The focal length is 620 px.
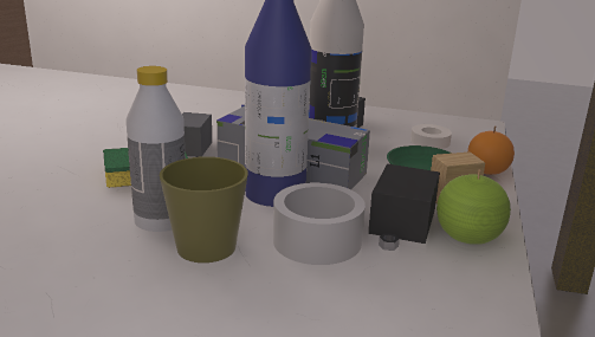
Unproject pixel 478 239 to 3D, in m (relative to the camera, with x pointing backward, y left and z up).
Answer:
(-0.656, -0.195, -0.076)

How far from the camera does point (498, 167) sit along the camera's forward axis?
2.748 ft

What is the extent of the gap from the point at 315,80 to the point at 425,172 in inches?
9.22

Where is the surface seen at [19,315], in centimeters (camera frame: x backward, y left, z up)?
(-55.4, 23.9, -12.7)

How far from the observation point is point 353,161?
787mm

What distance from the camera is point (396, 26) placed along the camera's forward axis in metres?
1.242

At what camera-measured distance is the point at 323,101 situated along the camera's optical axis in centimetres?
88.4

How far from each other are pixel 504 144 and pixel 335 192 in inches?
11.20

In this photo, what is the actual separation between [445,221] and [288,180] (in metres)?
0.194

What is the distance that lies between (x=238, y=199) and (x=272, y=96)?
141mm

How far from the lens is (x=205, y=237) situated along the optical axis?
24.36 inches

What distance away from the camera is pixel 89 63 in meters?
1.448

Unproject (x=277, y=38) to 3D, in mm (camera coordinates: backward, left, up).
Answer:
(-681, 21, 142)

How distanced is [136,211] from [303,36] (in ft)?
0.874

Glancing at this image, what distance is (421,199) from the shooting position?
66.5cm

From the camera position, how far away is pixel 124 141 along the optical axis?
3.066ft

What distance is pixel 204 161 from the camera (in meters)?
0.667
